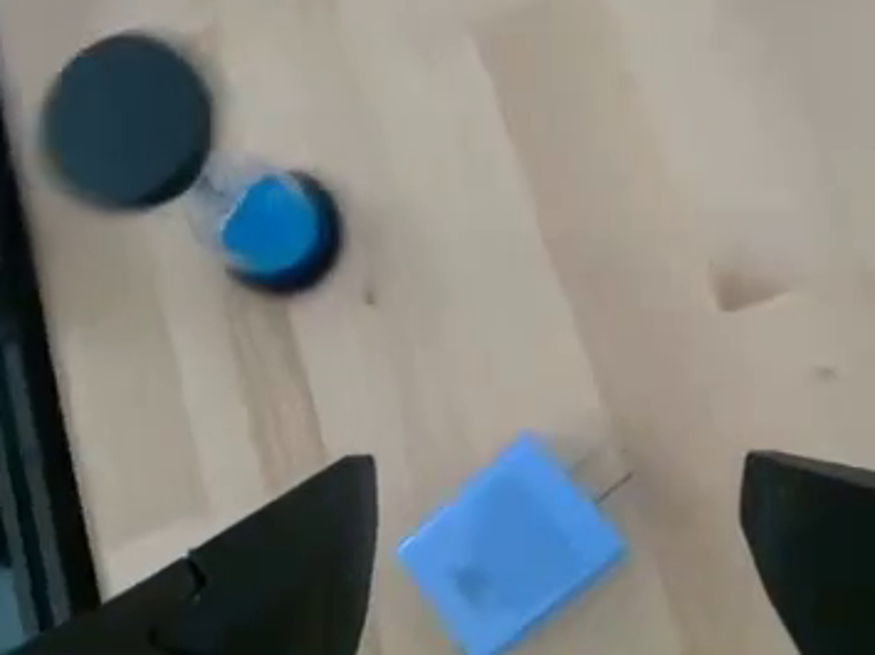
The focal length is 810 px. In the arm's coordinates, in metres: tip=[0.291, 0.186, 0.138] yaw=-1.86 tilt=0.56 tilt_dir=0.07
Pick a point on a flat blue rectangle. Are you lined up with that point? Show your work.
Flat blue rectangle: at (510, 547)
Spot straight below the gripper: (629, 488)
Gap right in the image ≈ -0.032 m
Gap up in the image ≈ -0.017 m
Image right, in the arm's axes = (cos(yaw), sin(yaw)) = (cos(-1.86), sin(-1.86)) = (-0.285, -0.958)
Image up, in the arm's axes = (-sin(yaw), cos(yaw)) = (0.958, -0.285)
Move = gap right × image right + gap up × image up = -0.032 × (-0.285, -0.958) + (-0.017) × (0.958, -0.285) = (-0.007, 0.036) m
Target = tip + move = (0.291, 0.186) + (-0.007, 0.036) = (0.284, 0.222) m
Length of the move = √((-0.007)² + 0.036²) = 0.037 m
Lined up (within 0.02 m)? 0.037 ≥ 0.02, so no
